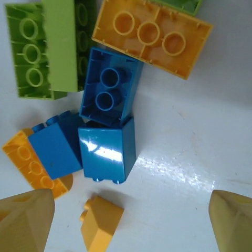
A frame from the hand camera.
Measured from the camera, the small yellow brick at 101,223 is 16.6 centimetres away.
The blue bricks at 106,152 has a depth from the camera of 13.9 centimetres.
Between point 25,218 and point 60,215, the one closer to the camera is point 25,218.
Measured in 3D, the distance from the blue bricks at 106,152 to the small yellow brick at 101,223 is 6.8 centimetres.
